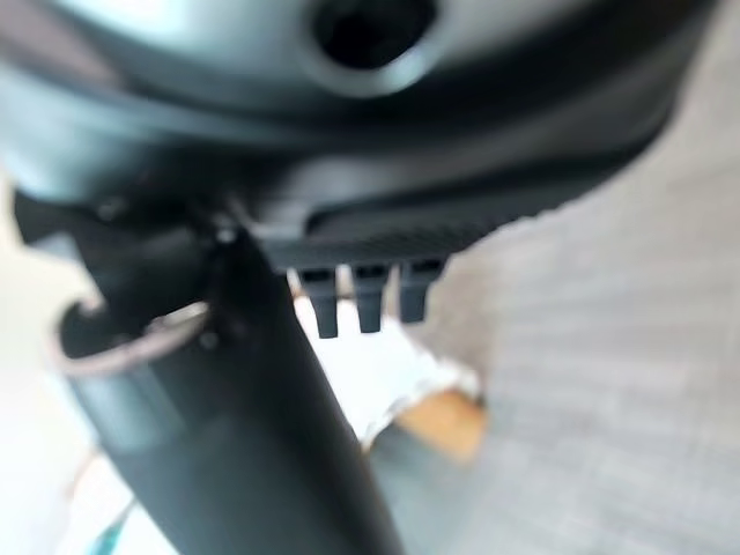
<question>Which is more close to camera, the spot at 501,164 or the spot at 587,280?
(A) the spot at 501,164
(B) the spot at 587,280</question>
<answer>(A) the spot at 501,164</answer>
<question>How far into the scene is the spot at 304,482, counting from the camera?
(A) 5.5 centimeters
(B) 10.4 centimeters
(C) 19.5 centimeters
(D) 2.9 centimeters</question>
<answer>(B) 10.4 centimeters</answer>
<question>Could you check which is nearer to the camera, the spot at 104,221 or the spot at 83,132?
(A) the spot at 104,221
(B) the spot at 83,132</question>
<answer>(B) the spot at 83,132</answer>
